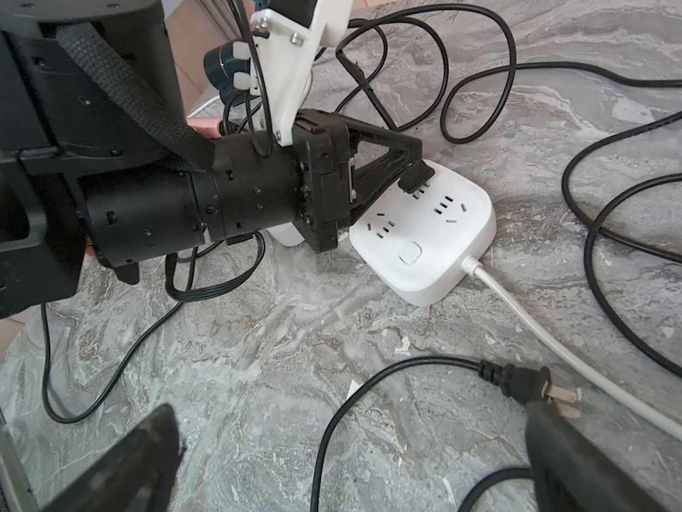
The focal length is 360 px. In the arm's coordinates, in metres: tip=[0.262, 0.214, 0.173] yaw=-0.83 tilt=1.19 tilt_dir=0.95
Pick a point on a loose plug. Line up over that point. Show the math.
Loose plug: pixel (524, 384)
Where the gripper would land: (481, 483)
Gap right in the picture ≈ 0.036 m
Gap up in the picture ≈ 0.041 m
Picture right, in the arm's axes = (cos(yaw), sin(yaw)) = (cos(-0.83), sin(-0.83)) = (0.675, -0.738)
Picture up, in the arm's axes = (-sin(yaw), cos(yaw)) = (0.738, 0.675)
Move = gap right × picture right + gap up × picture up = 0.036 × (0.675, -0.738) + 0.041 × (0.738, 0.675) = (0.055, 0.001) m
Goal = tip + move = (0.262, 0.214) + (0.055, 0.001) = (0.317, 0.215) m
Distance to move = √(0.055² + 0.001²) = 0.055 m
Lined up to begin with (within 0.02 m)? 0.055 ≥ 0.02, so no
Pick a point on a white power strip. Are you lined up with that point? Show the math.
White power strip: pixel (423, 247)
Where the gripper would land: (481, 483)
Gap right in the picture ≈ -0.009 m
Gap up in the picture ≈ 0.133 m
Picture right, in the arm's axes = (cos(yaw), sin(yaw)) = (cos(-0.83), sin(-0.83)) = (0.675, -0.738)
Picture up, in the arm's axes = (-sin(yaw), cos(yaw)) = (0.738, 0.675)
Move = gap right × picture right + gap up × picture up = -0.009 × (0.675, -0.738) + 0.133 × (0.738, 0.675) = (0.092, 0.096) m
Goal = tip + move = (0.262, 0.214) + (0.092, 0.096) = (0.354, 0.310) m
Distance to move = √(0.092² + 0.096²) = 0.133 m
Lined up (within 0.02 m)? 0.133 ≥ 0.02, so no
